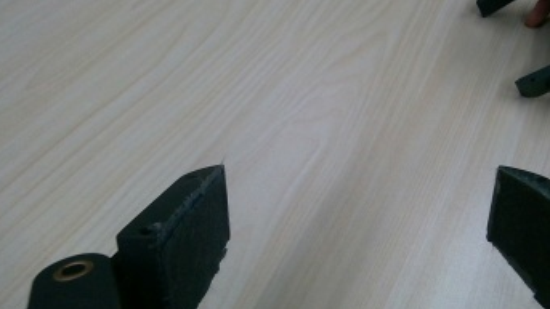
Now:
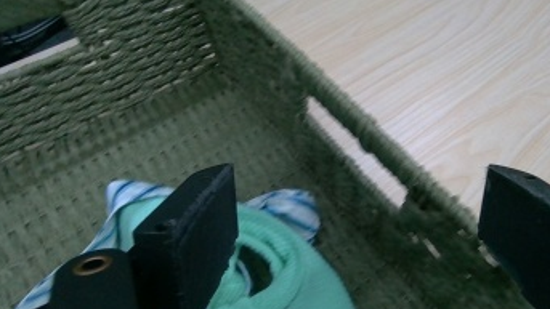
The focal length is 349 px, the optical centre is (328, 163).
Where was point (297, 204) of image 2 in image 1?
out of view
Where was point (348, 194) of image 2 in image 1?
out of view
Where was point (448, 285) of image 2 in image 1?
out of view
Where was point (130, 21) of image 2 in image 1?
out of view
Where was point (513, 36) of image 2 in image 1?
[270, 38]
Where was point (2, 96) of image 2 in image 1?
out of view
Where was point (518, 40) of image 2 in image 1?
[276, 44]
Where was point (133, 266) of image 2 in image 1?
on the gripper
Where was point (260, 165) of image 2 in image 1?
out of view
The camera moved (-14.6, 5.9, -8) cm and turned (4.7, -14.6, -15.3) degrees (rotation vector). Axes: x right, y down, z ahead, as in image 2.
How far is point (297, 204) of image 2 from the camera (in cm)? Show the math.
Same point in image 1: out of view, so can't triangulate
Estimated depth: about 23.2 cm
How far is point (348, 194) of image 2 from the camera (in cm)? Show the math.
Same point in image 1: out of view, so can't triangulate
Estimated depth: about 22.3 cm
